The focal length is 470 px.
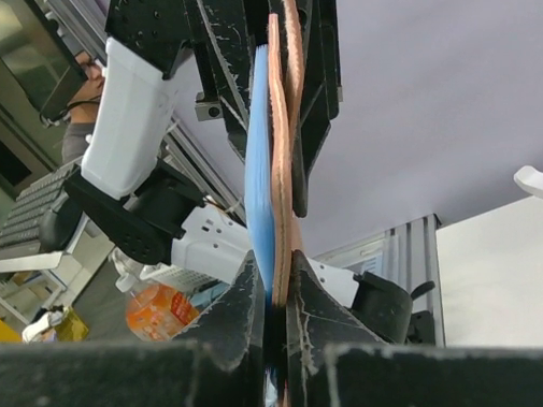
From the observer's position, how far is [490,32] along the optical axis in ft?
1.933

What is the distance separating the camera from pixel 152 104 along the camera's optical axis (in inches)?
14.93

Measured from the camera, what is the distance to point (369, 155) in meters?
0.734

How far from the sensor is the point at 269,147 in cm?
10.9

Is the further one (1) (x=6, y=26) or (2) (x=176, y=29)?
(1) (x=6, y=26)

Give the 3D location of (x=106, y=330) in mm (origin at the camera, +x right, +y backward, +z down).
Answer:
(-1196, -3399, 924)

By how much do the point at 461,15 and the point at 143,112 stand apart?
43.3 cm

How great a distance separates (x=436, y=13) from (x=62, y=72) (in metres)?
0.493

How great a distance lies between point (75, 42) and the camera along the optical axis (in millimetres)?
709

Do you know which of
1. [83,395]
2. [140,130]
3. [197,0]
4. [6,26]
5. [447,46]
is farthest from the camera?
[6,26]

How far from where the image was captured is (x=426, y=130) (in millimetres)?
687

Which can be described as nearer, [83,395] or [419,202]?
[83,395]

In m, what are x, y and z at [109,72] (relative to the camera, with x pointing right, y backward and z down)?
(-0.126, -0.365, -0.102)

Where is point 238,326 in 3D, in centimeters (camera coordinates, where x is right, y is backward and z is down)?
(-0.6, -8.5, 2.3)

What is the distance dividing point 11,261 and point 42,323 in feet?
9.339

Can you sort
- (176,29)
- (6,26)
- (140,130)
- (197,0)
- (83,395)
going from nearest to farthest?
(83,395) → (197,0) → (176,29) → (140,130) → (6,26)

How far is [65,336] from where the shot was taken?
337.8cm

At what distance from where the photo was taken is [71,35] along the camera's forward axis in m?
0.704

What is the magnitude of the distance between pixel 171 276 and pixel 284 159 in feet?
2.983

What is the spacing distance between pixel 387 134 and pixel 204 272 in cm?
37.1

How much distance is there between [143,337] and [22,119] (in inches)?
174.89

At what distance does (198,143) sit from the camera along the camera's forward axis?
0.785 m

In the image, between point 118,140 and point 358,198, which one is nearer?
point 118,140
